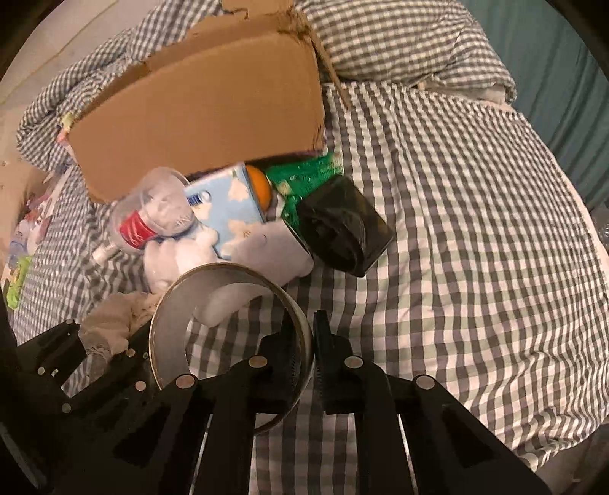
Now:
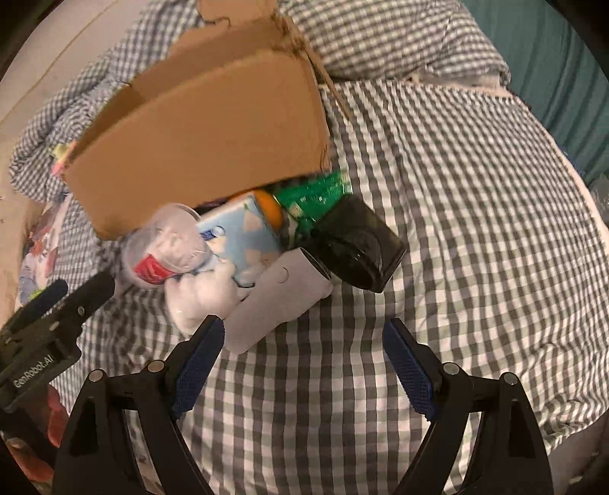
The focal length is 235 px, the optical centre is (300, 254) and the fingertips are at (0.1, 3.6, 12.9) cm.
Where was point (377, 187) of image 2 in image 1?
[370, 177]
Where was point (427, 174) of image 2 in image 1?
[421, 171]
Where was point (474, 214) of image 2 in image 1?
[467, 213]
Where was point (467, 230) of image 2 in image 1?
[459, 226]
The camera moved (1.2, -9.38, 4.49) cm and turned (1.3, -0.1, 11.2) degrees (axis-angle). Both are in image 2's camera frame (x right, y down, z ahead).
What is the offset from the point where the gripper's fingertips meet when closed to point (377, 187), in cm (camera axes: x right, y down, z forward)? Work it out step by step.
In image 1: (370, 177)
Lens distortion: too large to triangulate
Depth ≈ 23.0 cm
Right of the camera ≈ 8.1 cm
Down from the camera ≈ -7.0 cm
Offset = (right, down, depth) − fingertips = (8.1, -7.0, 23.0) − (0.1, 3.6, 12.9) = (8.0, -10.6, 10.1) cm
Would the fingertips close on that exact spot? no
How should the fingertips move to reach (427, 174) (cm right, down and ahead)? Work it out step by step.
In image 1: (421, 171)
Lens distortion: too large to triangulate
Depth ≈ 22.9 cm
Right of the camera ≈ 14.5 cm
Down from the camera ≈ -9.1 cm
Offset = (right, down, depth) − fingertips = (14.5, -9.1, 22.9) − (0.1, 3.6, 12.9) = (14.4, -12.7, 10.0) cm
Would the fingertips close on that exact spot? no
